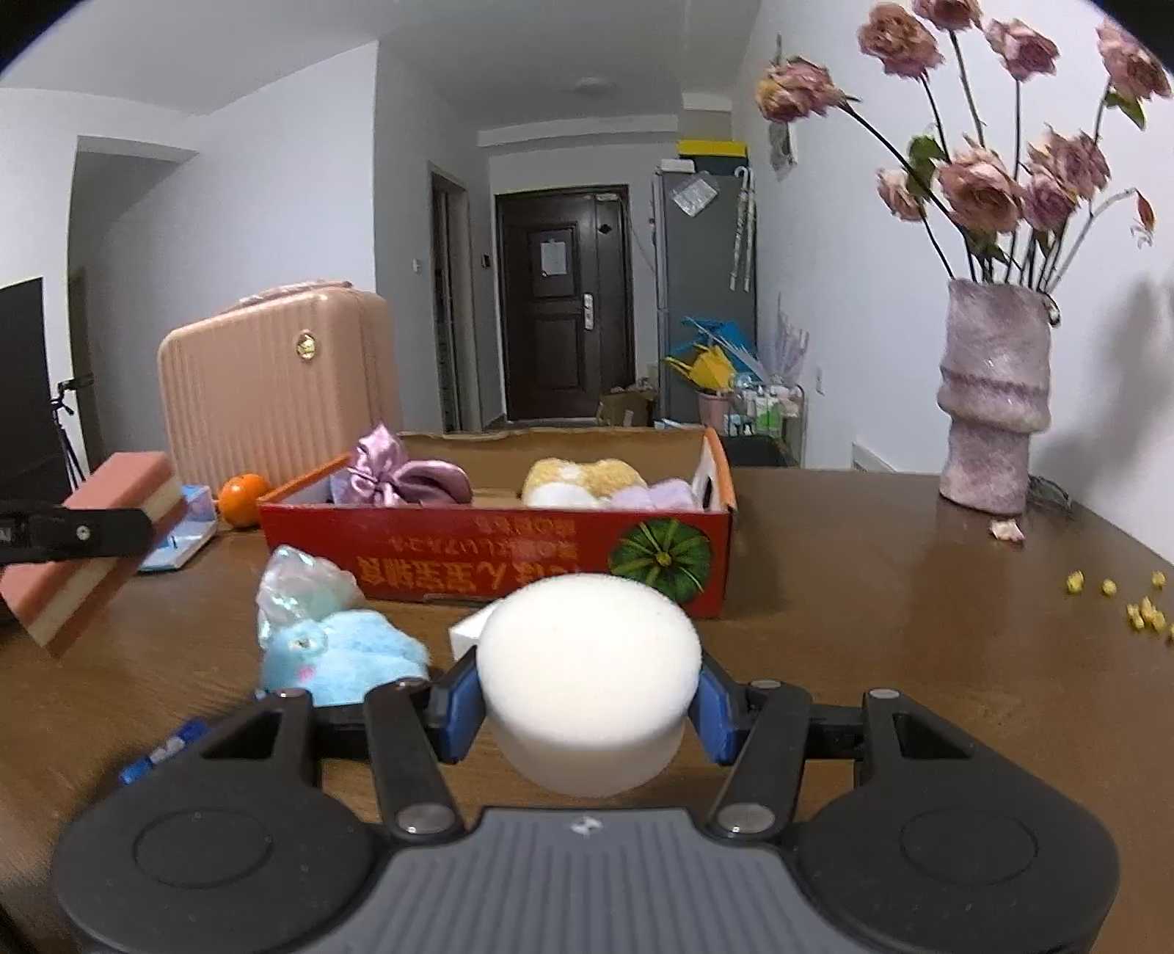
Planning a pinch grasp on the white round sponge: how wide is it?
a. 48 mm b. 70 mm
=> a. 48 mm
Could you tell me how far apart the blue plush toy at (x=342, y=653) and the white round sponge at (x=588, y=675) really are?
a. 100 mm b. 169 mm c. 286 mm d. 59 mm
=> b. 169 mm
